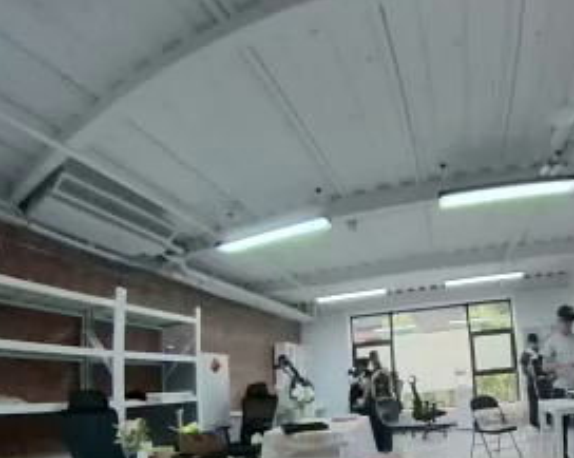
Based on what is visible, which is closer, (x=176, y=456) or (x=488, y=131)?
(x=176, y=456)

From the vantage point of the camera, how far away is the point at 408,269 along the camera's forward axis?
4521mm

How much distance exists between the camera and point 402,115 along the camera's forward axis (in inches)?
88.63

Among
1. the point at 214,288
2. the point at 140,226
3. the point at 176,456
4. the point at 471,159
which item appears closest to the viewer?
the point at 176,456

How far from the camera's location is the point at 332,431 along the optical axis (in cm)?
171.4

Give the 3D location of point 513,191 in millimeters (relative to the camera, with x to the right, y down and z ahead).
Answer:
(1765, -427, 2265)

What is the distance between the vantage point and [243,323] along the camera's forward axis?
5088mm

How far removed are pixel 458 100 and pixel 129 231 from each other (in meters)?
2.885

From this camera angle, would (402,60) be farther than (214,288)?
No

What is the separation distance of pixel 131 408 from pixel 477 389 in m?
4.616

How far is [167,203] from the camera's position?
3.067m

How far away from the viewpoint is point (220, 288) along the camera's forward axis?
4415mm

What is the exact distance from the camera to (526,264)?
413.9cm

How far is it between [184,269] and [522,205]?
155.04 inches

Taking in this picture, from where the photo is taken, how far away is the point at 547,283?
4209 mm

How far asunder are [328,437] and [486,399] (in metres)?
2.696

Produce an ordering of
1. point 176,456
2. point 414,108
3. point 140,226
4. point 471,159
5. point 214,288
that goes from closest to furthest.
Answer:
point 176,456
point 414,108
point 471,159
point 140,226
point 214,288

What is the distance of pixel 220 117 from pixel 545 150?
255.0 cm

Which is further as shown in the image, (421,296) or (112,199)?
(421,296)

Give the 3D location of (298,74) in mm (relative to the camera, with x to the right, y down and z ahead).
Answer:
(41, -946, 2044)

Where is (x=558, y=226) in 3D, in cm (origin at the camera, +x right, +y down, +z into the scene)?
(346.9, -29.7, 339.1)

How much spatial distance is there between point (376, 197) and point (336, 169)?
0.491 metres

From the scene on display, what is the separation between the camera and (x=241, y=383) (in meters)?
4.562
